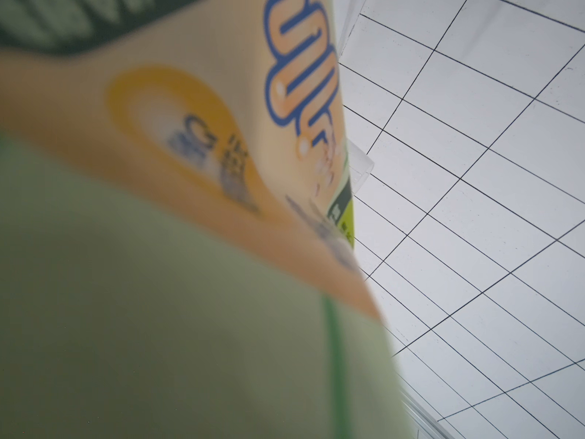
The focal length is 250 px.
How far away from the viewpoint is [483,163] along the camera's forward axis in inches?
17.37

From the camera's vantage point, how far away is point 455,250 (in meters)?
0.500

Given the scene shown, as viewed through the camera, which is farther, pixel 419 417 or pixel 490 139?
pixel 419 417

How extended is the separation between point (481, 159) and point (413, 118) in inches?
4.93

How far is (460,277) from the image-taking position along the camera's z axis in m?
0.511

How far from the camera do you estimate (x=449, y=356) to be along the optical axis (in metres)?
0.572

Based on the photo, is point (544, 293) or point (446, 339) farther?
point (446, 339)

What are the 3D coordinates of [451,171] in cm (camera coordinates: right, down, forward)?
(28.0, -8.0, 46.6)

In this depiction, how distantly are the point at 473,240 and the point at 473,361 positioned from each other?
0.830 ft

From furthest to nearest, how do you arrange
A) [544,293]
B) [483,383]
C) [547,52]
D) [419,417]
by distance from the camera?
[419,417] > [483,383] > [544,293] > [547,52]

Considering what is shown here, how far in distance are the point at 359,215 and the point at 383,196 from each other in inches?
2.67

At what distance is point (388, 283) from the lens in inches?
23.45

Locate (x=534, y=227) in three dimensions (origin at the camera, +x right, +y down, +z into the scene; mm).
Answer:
(388, 12, 434)

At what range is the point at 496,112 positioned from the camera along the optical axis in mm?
415

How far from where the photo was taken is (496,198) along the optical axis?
1.464 ft

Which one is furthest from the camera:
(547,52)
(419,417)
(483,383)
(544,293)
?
(419,417)

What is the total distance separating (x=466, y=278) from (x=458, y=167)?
0.201 meters

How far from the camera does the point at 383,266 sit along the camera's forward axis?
588 mm

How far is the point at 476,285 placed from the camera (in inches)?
19.71

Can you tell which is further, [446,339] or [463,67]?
[446,339]

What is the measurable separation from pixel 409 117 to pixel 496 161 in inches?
5.98

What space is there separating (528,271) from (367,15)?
49.8 centimetres

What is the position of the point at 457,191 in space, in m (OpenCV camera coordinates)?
(0.292, -0.046, 0.470)
